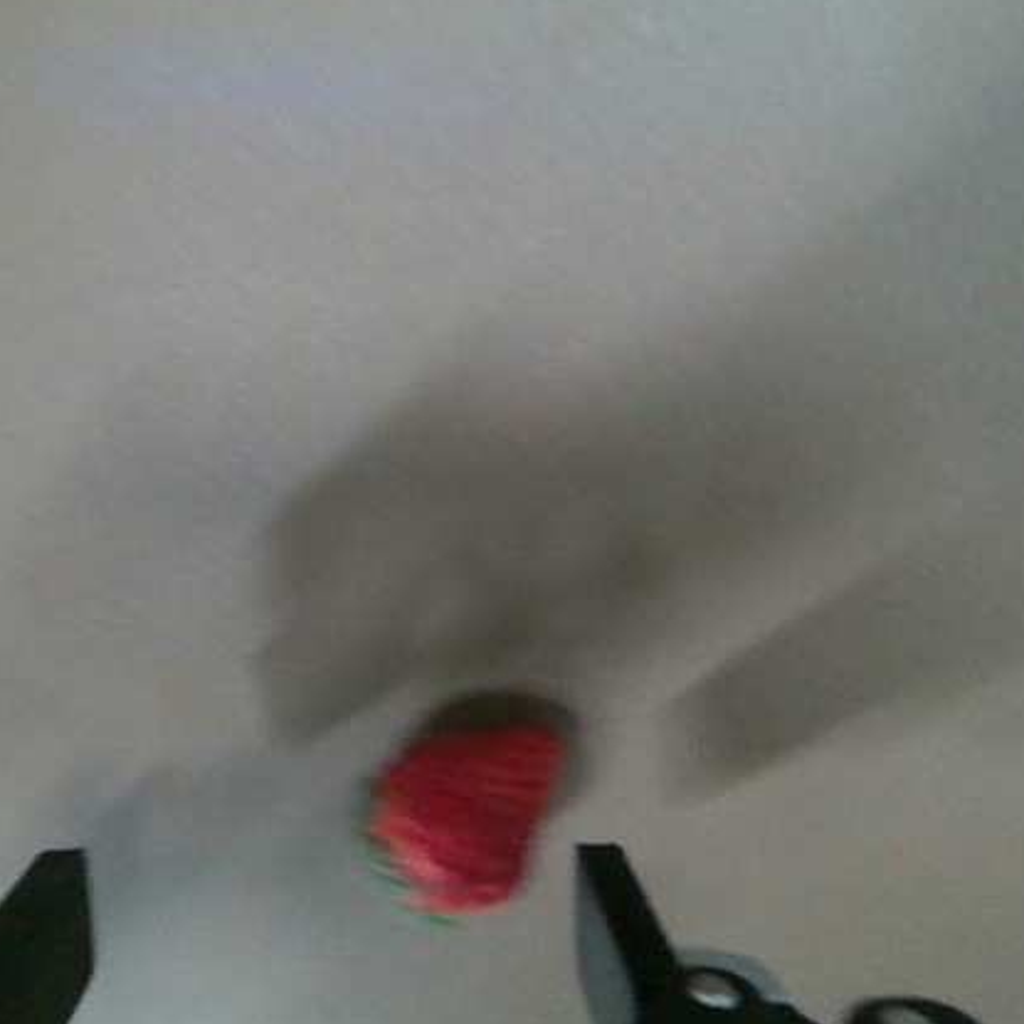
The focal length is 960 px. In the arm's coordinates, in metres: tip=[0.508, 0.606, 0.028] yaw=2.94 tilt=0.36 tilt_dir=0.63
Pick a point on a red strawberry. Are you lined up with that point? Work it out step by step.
Red strawberry: at (457, 803)
Spot straight below the gripper: (361, 804)
Error right in the image: about 0.021 m
Error up in the image: about 0.014 m
Image right, in the arm's axes = (cos(yaw), sin(yaw)) = (cos(2.94), sin(2.94)) = (-0.980, 0.200)
Image up, in the arm's axes = (-sin(yaw), cos(yaw)) = (-0.200, -0.980)
Move = error right * image right + error up * image up = 0.021 * (-0.980, 0.200) + 0.014 * (-0.200, -0.980) = (-0.023, -0.010) m
Target = tip + move = (0.508, 0.606) + (-0.023, -0.010) = (0.485, 0.596) m
Distance to move = sqrt((-0.023)^2 + (-0.010)^2) = 0.025 m
Lined up (within 0.02 m)? 0.025 >= 0.02, so no
